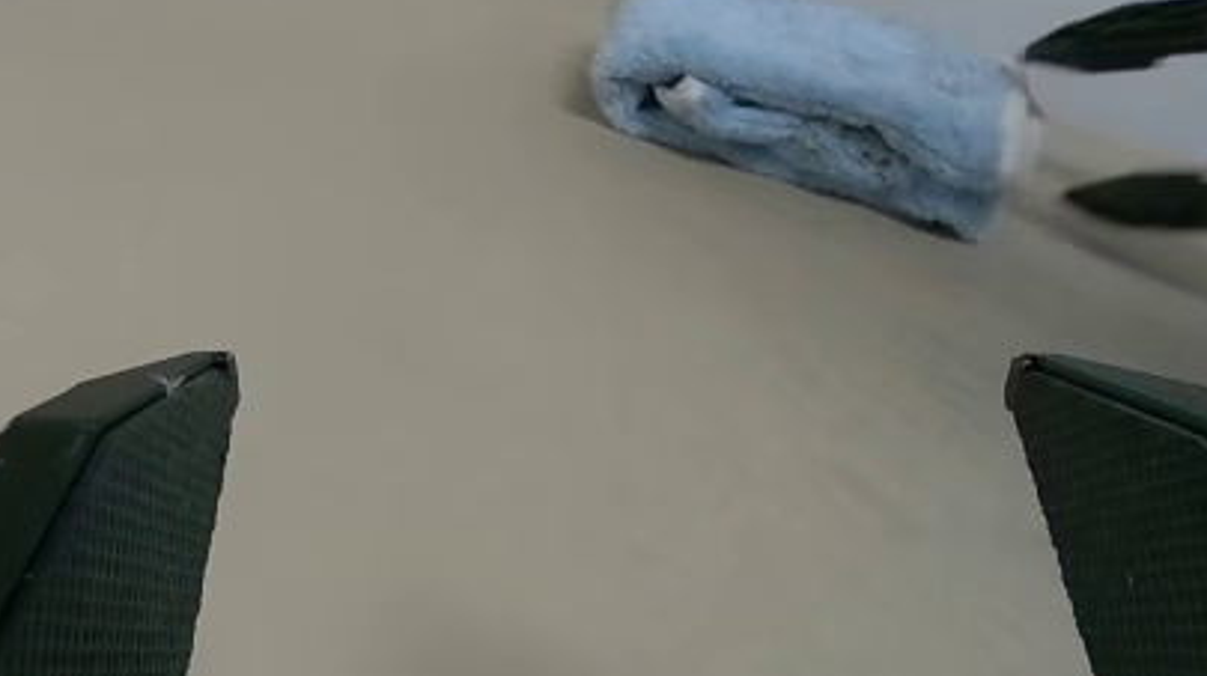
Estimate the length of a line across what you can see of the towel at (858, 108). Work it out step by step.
Actual span ≈ 15.1 cm
Endpoints: (608, 30), (1026, 161)
Span in pixels = √((1026 − 608)² + (161 − 30)²) = 438 px
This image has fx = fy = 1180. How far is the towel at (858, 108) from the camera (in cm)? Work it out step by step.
Depth = focal length × actual span / span in pixels = 1180 × 15.1 / 438 = 40.7 cm
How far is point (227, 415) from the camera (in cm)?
10.0
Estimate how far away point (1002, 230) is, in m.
0.412
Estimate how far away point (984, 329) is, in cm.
33.5
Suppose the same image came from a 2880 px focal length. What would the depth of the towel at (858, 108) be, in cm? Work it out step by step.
Depth = focal length × actual span / span in pixels = 2880 × 15.1 / 438 = 99.3 cm
